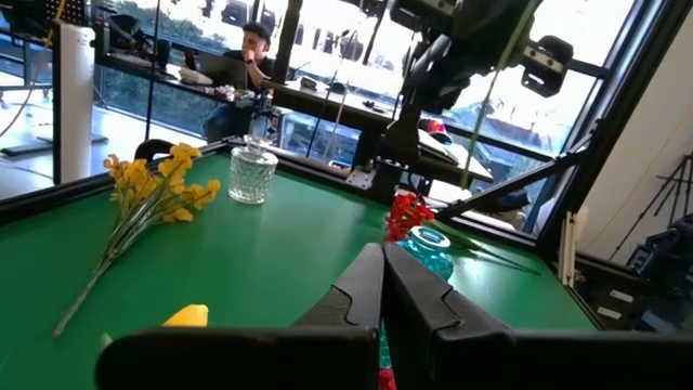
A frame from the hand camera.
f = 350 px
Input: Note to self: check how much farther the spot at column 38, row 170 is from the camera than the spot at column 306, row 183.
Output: 1.40 meters
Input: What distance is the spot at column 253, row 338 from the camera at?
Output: 0.04 meters
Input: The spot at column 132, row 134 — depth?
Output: 3.13 meters
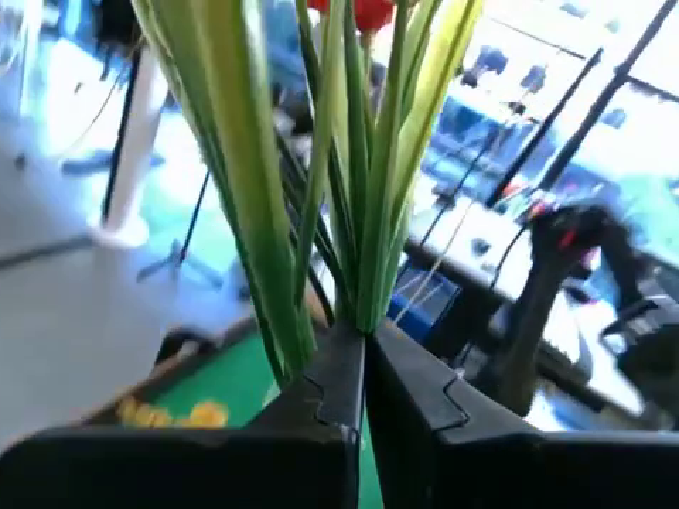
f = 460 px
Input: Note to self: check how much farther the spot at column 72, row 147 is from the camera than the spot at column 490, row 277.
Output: 1.78 meters
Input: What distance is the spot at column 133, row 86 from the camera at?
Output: 1.90 meters
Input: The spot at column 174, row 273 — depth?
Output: 2.20 meters
